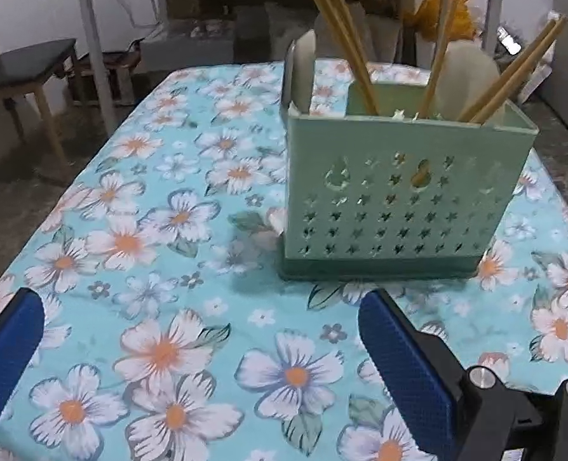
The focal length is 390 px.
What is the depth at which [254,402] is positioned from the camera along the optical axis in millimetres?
229

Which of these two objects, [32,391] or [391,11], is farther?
[391,11]

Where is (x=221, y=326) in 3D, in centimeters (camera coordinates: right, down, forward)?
(-4.2, 6.9, 27.0)

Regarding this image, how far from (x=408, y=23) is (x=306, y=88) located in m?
1.664

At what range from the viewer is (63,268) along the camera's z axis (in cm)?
29.1

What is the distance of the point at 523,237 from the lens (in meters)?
0.344

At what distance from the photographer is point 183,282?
0.296 m

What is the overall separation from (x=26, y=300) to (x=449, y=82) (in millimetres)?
275

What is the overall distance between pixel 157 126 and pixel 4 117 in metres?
1.227

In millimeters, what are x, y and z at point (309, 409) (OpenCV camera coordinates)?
(21, 112, 229)

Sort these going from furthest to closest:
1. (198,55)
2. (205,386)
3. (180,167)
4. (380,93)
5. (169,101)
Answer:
(198,55), (169,101), (180,167), (380,93), (205,386)

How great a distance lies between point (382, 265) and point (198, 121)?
0.309 m

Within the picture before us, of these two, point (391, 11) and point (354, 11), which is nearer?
point (354, 11)

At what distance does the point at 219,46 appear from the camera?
105.9cm

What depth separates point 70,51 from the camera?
3.491 ft

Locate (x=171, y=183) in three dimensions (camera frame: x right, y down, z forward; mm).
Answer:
(-114, -47, 386)

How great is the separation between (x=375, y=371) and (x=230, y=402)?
9.8 cm

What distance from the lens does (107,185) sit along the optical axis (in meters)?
0.371

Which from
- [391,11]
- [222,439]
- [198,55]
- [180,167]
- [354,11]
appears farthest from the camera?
[391,11]

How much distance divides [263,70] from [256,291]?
419mm

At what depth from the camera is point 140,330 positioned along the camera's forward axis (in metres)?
0.262

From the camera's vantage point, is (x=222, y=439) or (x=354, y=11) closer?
(x=222, y=439)

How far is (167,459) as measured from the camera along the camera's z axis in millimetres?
194
